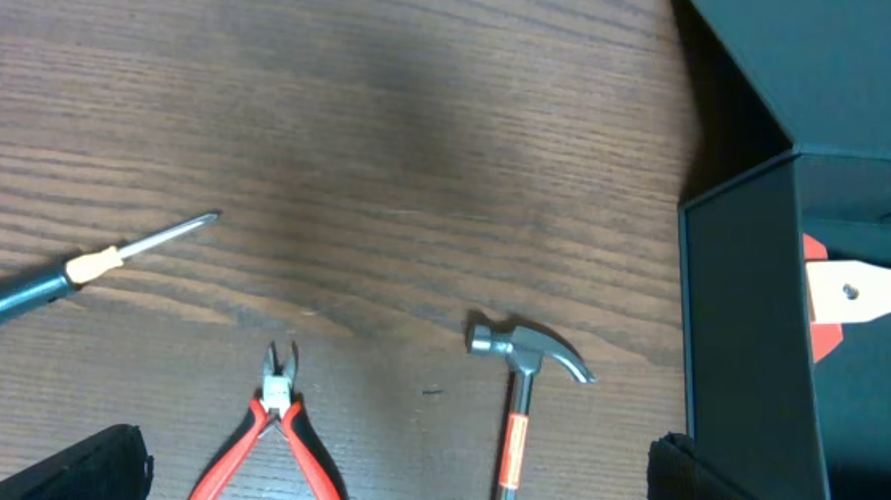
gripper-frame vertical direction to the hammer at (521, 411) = Down
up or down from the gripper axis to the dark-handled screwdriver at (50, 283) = Down
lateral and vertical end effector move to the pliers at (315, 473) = Left 3.9 cm, then down 11.7 cm
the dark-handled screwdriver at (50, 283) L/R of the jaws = Left
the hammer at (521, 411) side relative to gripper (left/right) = Right
